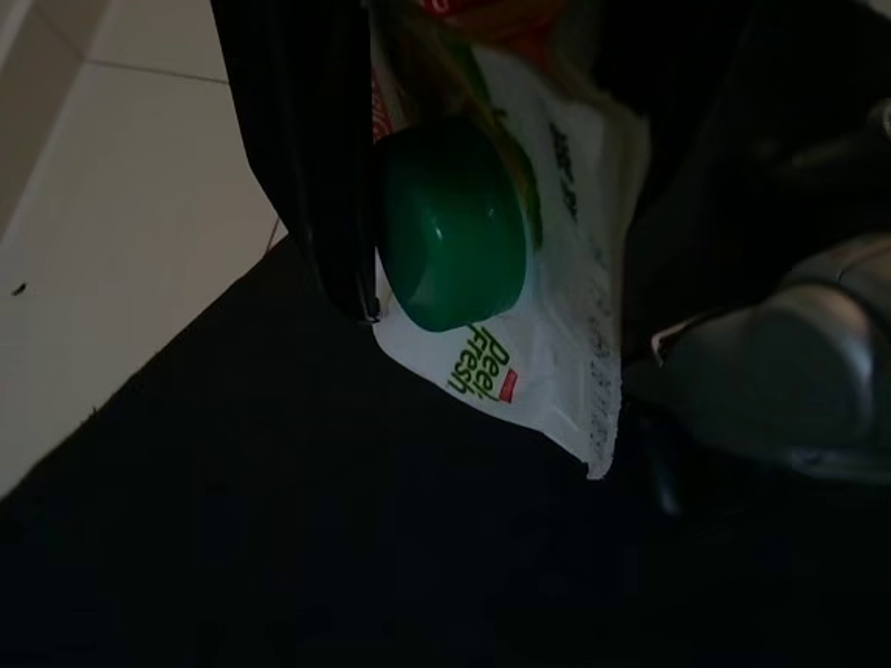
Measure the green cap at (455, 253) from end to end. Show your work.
Physical size ≈ 2.7 cm
Opposite edges: (422, 125), (474, 323)
Apparent size = √((474 − 422)² + (323 − 125)²) = 205 px
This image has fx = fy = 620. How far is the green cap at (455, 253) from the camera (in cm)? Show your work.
Distance from the camera = focal length × physical size ÷ apparent size = 620 × 2.7 ÷ 205 = 8.2 cm
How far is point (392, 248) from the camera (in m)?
0.084
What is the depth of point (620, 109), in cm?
6.7
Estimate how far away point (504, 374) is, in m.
0.114
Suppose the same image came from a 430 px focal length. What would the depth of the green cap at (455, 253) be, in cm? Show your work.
Distance from the camera = focal length × physical size ÷ apparent size = 430 × 2.7 ÷ 205 = 5.7 cm
